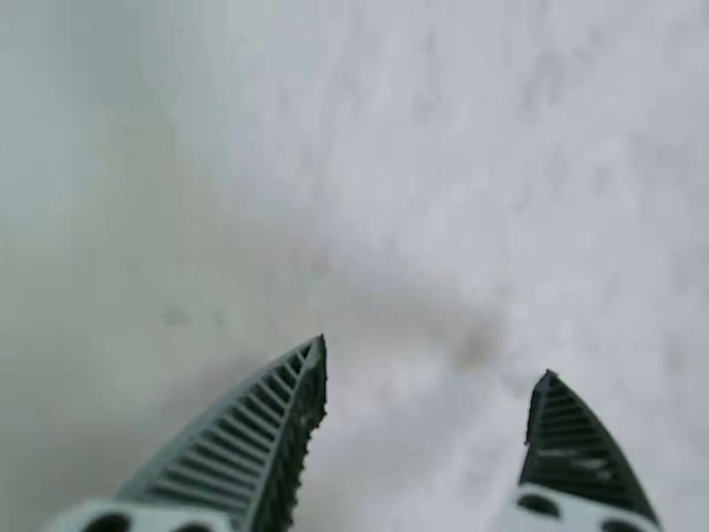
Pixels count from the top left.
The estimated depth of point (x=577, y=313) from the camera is 0.135 meters.
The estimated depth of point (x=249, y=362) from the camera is 0.149 meters.
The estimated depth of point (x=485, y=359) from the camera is 0.139 meters.
